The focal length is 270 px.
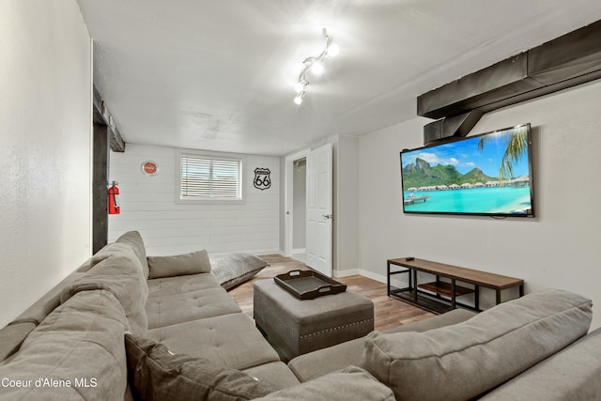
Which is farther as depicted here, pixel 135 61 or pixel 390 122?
pixel 390 122

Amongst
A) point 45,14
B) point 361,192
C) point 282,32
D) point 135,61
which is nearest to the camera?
point 45,14

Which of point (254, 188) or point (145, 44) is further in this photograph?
point (254, 188)

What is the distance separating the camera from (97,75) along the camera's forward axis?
242 cm

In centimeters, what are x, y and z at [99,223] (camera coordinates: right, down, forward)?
(-214, 24, 288)

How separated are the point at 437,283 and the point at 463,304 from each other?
0.38 meters

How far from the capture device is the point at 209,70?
7.66ft

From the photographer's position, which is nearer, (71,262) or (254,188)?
(71,262)

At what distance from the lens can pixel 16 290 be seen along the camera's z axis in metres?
0.92

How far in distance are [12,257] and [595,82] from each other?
11.7 feet

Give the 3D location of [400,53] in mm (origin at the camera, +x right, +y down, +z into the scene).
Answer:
(759, -1119, 2053)

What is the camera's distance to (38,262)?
43.0 inches

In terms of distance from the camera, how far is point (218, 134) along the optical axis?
4414 mm

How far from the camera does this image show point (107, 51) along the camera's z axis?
6.68ft

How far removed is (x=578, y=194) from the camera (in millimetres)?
2139

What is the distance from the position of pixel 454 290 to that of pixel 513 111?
179 cm

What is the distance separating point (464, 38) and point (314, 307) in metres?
2.13

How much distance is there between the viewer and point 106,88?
2.69 m

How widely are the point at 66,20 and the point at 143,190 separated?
4.21m

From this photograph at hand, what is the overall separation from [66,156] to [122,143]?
380cm

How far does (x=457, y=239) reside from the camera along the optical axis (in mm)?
3016

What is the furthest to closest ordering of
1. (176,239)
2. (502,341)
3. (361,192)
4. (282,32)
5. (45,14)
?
(176,239) → (361,192) → (282,32) → (45,14) → (502,341)

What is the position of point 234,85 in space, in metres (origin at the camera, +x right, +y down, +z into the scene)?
(-0.64, -1.12, 2.63)
